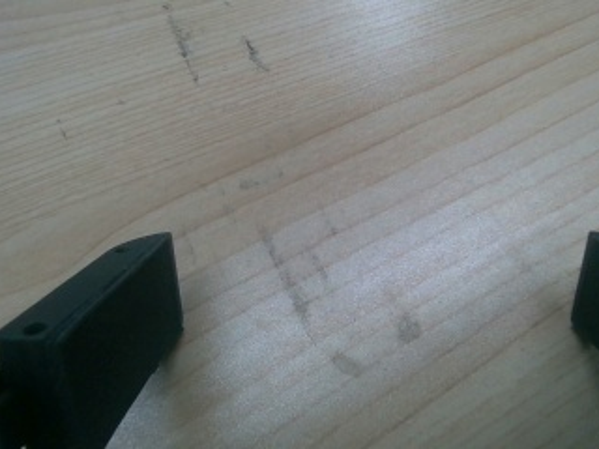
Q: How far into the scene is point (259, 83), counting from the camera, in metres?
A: 0.135m.
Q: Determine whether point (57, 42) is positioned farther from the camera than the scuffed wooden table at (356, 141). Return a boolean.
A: True
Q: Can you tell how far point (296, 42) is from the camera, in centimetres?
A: 14.2cm.
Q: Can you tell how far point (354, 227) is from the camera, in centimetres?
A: 11.0cm.
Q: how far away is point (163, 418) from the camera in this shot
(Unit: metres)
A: 0.094m.
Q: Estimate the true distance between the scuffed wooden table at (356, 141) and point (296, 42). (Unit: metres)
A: 0.047m.
